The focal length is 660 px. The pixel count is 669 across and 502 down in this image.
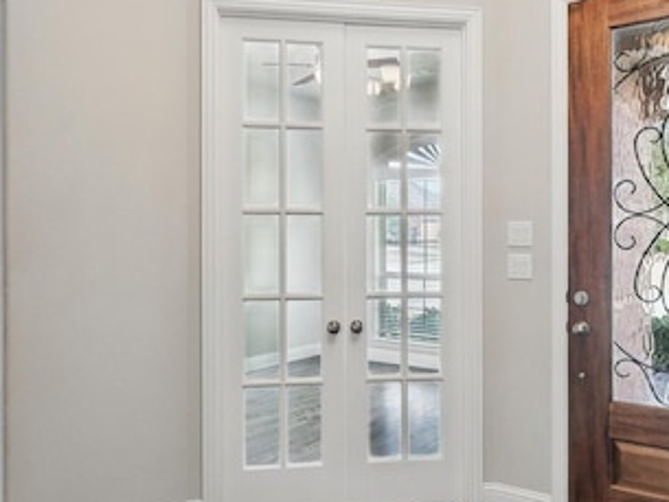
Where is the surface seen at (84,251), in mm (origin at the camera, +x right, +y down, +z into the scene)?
(-941, -1, 2537)

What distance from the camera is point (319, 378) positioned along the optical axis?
304 centimetres

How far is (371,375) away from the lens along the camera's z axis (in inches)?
121

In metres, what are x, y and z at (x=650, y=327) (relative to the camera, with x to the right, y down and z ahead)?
(1.29, 0.31, 2.64)

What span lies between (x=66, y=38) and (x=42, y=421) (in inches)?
55.2

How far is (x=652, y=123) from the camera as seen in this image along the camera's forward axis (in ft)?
8.55

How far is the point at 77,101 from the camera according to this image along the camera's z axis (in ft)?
8.21

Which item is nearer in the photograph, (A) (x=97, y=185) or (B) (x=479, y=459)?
(A) (x=97, y=185)

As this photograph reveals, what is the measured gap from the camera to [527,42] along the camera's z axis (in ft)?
9.61

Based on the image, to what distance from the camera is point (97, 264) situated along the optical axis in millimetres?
2577

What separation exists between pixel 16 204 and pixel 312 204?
1221 mm

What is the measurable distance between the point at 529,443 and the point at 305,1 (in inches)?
87.5

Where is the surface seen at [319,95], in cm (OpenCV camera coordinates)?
(-7, -71, 302)

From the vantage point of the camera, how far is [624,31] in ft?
8.79

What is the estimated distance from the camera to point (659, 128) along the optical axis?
2.59m

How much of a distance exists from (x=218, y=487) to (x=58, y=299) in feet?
3.67

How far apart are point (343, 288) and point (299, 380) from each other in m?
0.47

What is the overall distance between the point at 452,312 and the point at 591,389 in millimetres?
684

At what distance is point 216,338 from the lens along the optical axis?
294 cm
